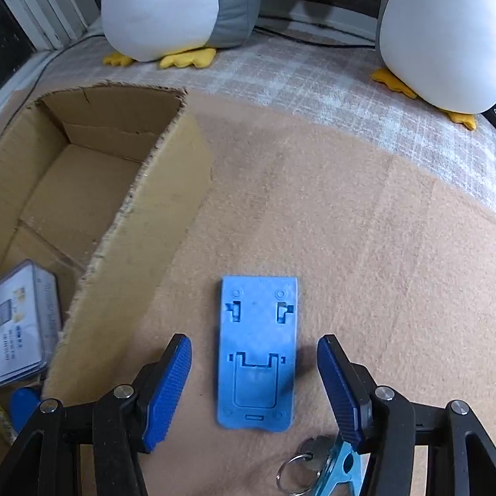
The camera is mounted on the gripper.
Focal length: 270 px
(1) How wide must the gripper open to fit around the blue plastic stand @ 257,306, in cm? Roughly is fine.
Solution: Approximately 4 cm.
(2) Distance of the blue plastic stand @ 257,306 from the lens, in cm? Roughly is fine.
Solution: Depth: 13 cm.
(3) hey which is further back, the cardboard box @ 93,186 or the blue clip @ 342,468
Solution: The cardboard box is the farther one.
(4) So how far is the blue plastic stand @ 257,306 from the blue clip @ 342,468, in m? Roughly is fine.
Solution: Around 0.09 m.
